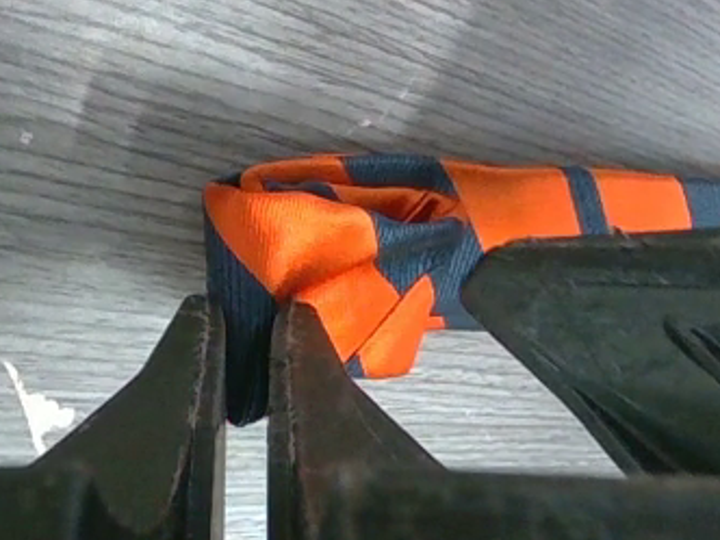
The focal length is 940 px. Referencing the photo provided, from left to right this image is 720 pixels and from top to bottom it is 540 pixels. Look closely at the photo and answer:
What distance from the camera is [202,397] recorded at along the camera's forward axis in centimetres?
10.0

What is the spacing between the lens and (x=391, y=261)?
0.534 feet

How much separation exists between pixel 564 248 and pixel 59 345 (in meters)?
0.09

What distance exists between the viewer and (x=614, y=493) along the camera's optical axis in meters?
0.04

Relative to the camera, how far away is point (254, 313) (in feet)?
0.45

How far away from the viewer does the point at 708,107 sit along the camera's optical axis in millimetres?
237

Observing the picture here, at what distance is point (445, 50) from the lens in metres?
0.18

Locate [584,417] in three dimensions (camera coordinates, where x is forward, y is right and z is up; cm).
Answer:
(16.6, 3.7, -2.5)

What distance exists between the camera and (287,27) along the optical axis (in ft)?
0.51

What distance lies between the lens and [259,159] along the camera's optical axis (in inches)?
6.52

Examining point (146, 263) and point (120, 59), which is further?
point (146, 263)

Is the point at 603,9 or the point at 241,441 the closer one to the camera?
the point at 241,441

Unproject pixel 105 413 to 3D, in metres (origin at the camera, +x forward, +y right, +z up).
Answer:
(0.094, -0.026, -0.014)

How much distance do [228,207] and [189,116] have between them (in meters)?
0.02

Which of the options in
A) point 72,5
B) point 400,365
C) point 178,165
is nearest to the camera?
point 72,5

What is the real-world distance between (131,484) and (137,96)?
8.5 cm
